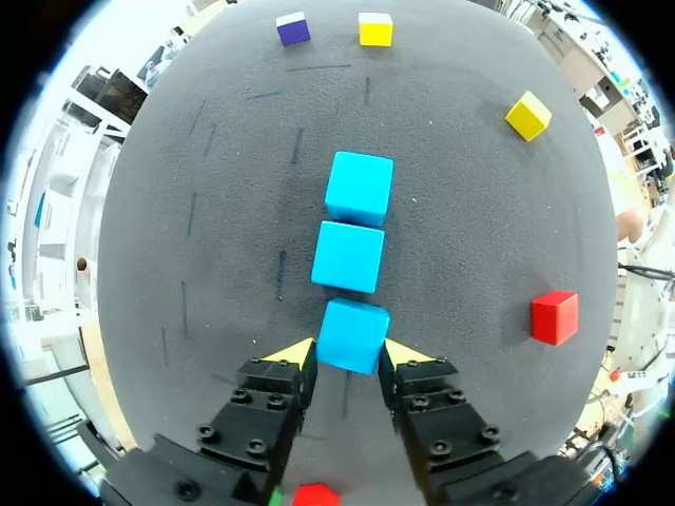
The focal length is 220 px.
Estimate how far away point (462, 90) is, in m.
0.133
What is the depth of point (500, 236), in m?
0.125
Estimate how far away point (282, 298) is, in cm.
13.2
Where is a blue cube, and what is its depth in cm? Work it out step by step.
Location: (360, 181)
Edge pixels: (328, 183), (390, 194)
Apparent size = sqrt((390 - 328)^2 + (194 - 183)^2) = 63 px
Actual size: about 3.0 cm
Depth = focal length * actual size / apparent size = 220 * 3.0 / 63 = 10.5 cm
